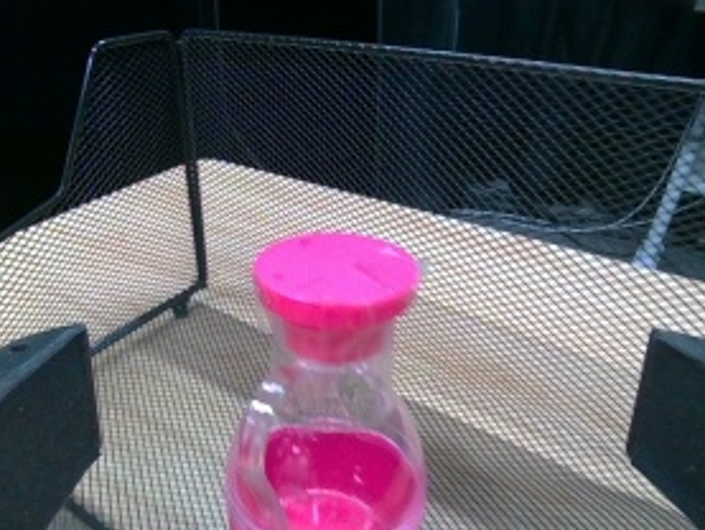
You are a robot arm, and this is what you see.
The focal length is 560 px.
Operator: What width must the gripper clear to close on the pink cap @ (337, 279)? I need it in cm. Digits only.
Robot: 3.6
Operator: In the actual world, the pink cap @ (337, 279) is how far from the bottle @ (327, 465)? I need it in cm. Digits only.
Robot: 5.1
Operator: What distance is the pink cap @ (337, 279) from the camera at? I need it in cm. Digits only.
Robot: 13.6
